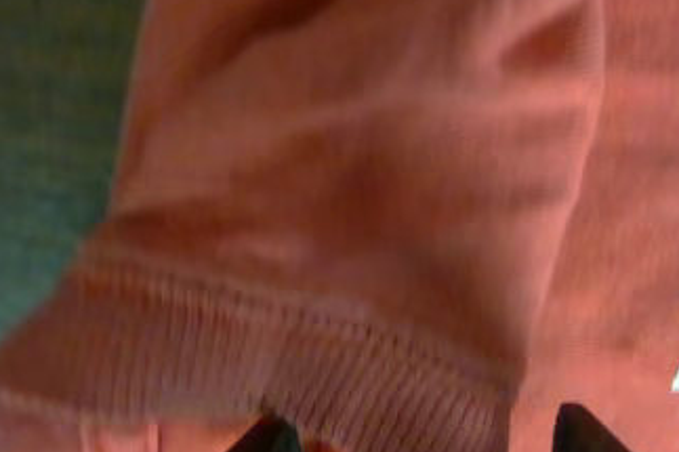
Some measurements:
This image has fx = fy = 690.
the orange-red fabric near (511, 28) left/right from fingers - right by 0.01 metres
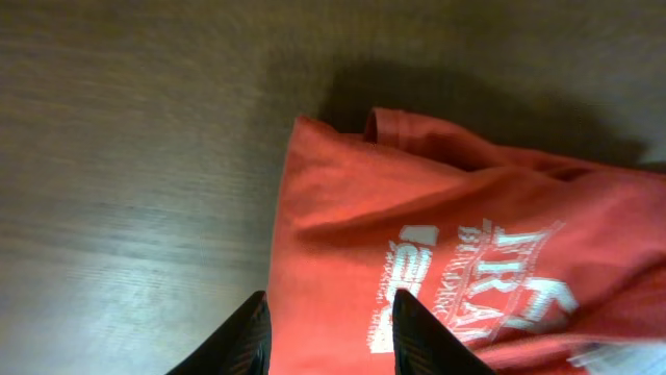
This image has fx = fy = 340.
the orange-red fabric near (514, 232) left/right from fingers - right by 0.08 metres
